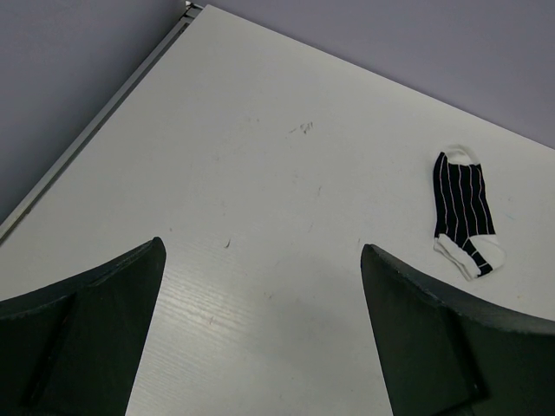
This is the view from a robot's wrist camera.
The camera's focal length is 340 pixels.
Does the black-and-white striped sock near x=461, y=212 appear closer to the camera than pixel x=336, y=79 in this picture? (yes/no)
yes
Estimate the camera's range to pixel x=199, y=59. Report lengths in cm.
around 52.7 cm
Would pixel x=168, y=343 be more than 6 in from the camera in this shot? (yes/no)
yes
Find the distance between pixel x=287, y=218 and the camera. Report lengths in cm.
around 43.3 cm
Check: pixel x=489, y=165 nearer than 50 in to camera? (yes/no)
yes
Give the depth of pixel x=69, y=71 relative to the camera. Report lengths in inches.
around 16.4 in
